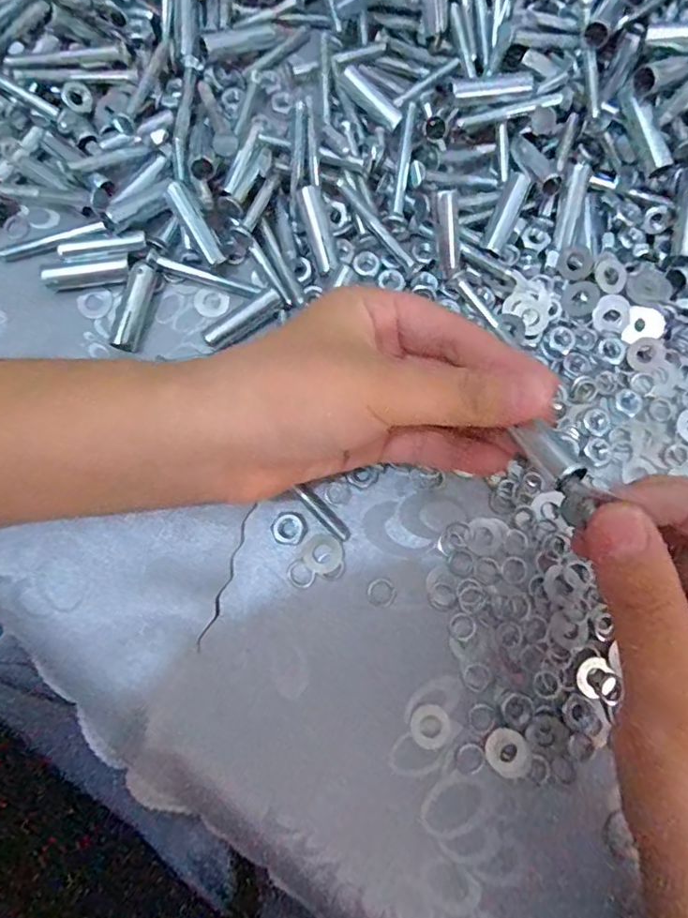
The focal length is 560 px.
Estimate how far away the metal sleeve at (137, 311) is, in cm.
25.5
